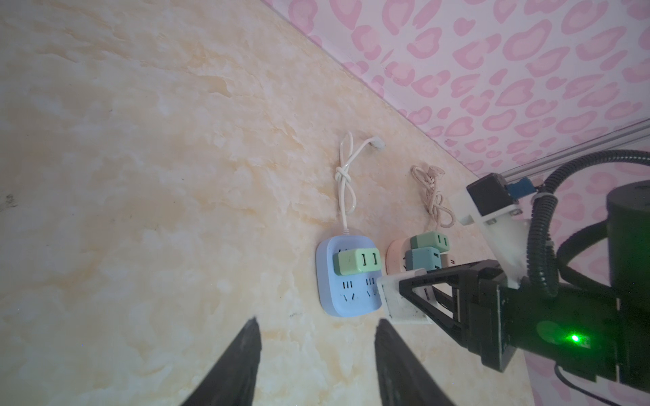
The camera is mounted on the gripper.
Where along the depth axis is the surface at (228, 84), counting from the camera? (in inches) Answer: Estimated at 12.7 in.
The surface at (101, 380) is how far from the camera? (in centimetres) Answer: Roughly 17.6 cm.
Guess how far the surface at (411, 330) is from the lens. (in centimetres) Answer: Looks like 37.8 cm.
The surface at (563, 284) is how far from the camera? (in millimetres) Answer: Estimated at 176 mm.
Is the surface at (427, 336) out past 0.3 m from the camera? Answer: yep
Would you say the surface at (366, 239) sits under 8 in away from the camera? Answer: nope
